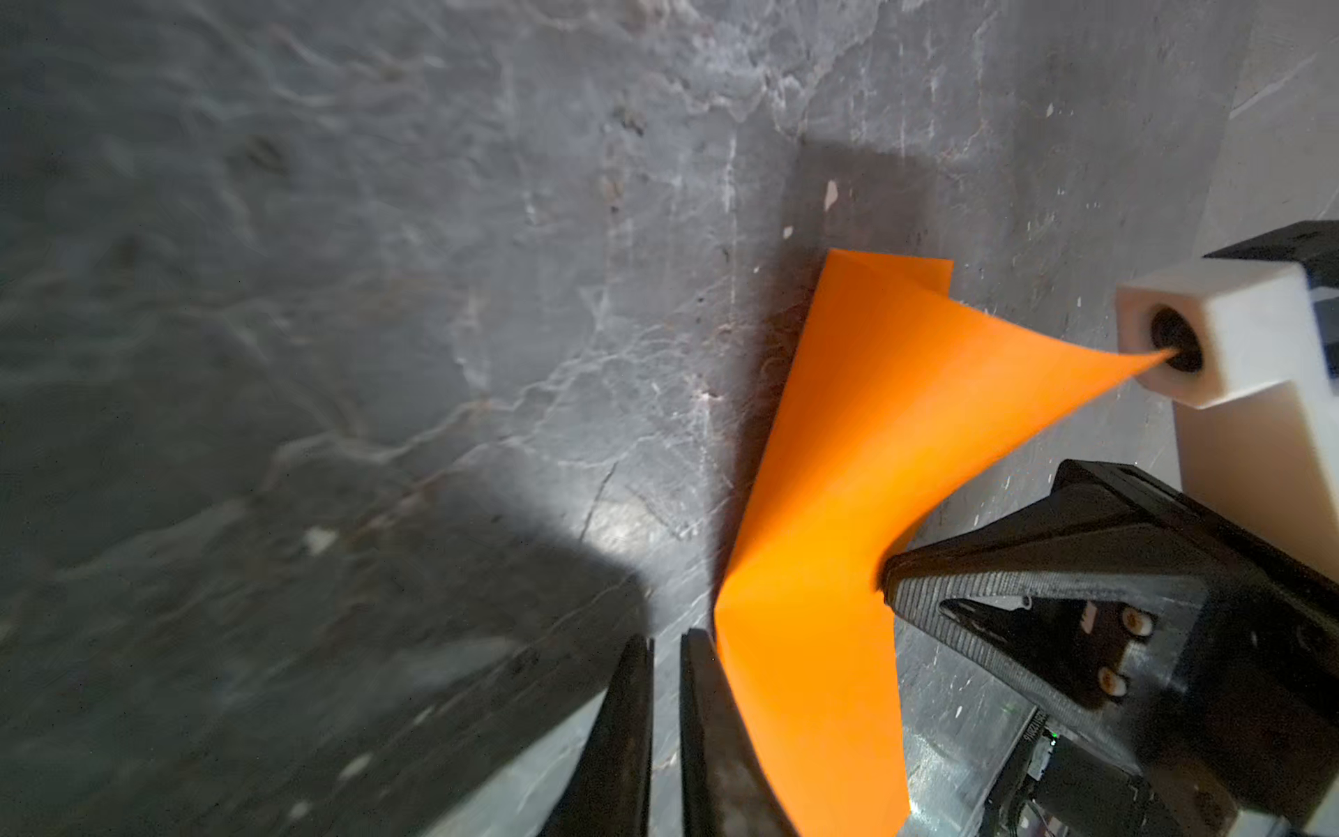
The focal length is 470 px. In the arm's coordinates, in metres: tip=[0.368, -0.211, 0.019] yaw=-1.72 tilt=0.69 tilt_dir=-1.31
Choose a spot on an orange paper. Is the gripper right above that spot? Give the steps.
Orange paper: at (923, 388)
Where the gripper would land: (644, 647)
Offset right in the image ~ 0.057 m
Offset up in the image ~ 0.050 m
Image right, in the arm's axes = (cos(yaw), sin(yaw)) = (cos(-1.72), sin(-1.72)) = (-0.149, -0.989)
Image up, in the arm's axes = (-sin(yaw), cos(yaw)) = (0.989, -0.149)
Move = offset right * image right + offset up * image up = 0.057 * (-0.149, -0.989) + 0.050 * (0.989, -0.149) = (0.041, -0.064) m
New position = tip + move = (0.368, -0.211) + (0.041, -0.064) = (0.409, -0.275) m
Distance to move = sqrt(0.041**2 + (-0.064)**2) = 0.076 m
Lined up (within 0.02 m)? 0.076 >= 0.02, so no
